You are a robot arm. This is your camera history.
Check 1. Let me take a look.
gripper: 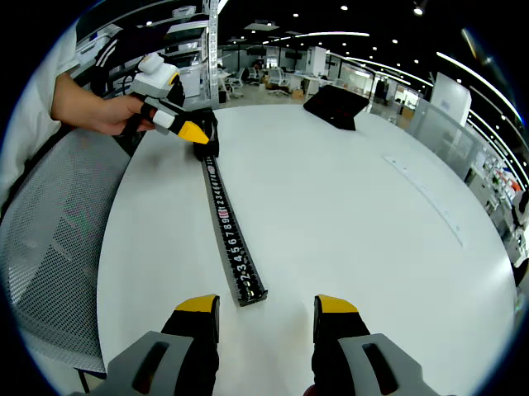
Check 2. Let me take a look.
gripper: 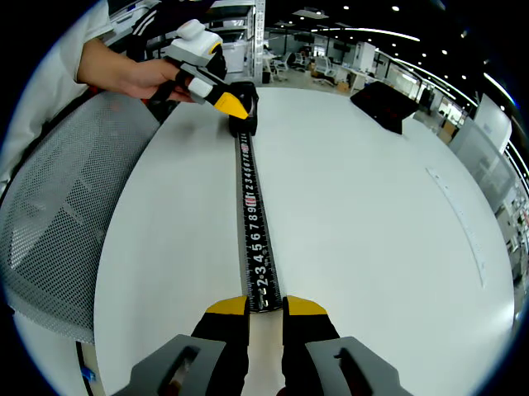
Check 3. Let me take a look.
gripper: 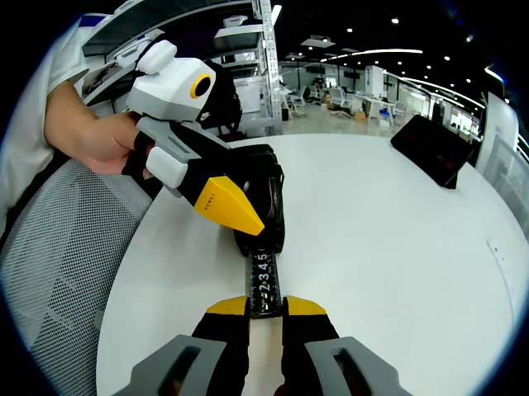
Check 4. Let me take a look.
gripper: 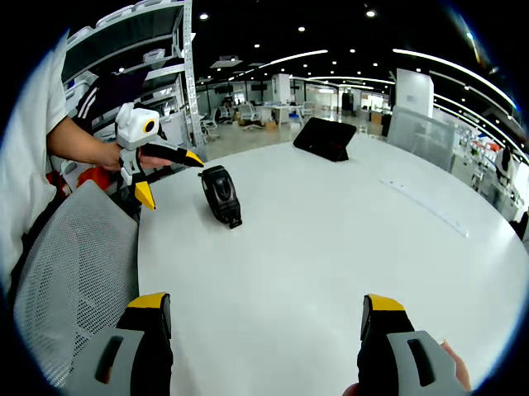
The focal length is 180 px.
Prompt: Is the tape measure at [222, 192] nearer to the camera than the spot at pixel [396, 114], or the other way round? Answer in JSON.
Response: {"value": "tape measure at [222, 192]"}

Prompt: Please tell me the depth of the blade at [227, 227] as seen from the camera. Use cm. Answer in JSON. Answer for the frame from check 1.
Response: {"value_cm": 18.0}

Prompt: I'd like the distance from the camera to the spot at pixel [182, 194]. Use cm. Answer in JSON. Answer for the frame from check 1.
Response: {"value_cm": 23.0}

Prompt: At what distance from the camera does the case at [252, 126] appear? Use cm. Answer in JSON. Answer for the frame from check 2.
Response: {"value_cm": 24.6}

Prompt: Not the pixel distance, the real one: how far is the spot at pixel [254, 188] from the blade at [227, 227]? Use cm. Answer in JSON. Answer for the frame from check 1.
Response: {"value_cm": 8.4}

